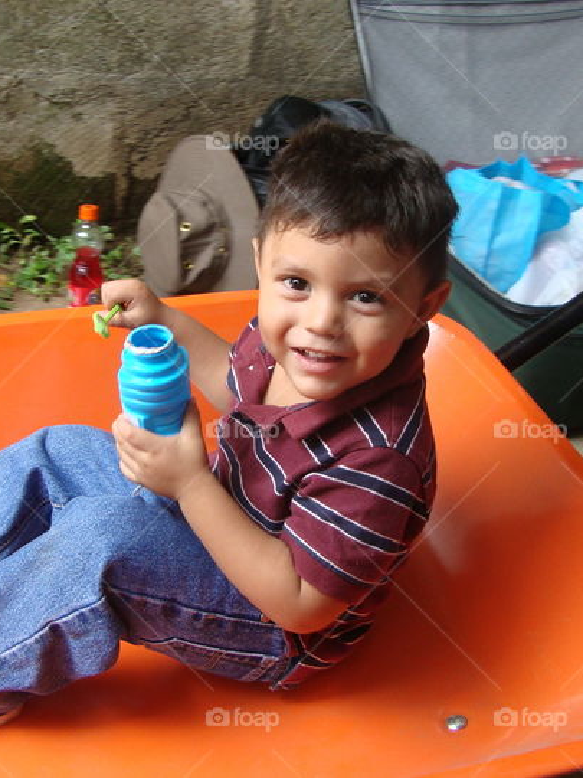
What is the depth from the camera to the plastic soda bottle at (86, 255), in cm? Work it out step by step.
Edges: (86, 203), (85, 306)
Actual size parallel to the image plane ≈ 26.5 cm
Apparent size = √((86 − 85)² + (306 − 203)²) = 103 px
Focal length ≈ 940 px
Depth = focal length × actual size / apparent size = 940 × 26.5 / 103 = 241.8 cm
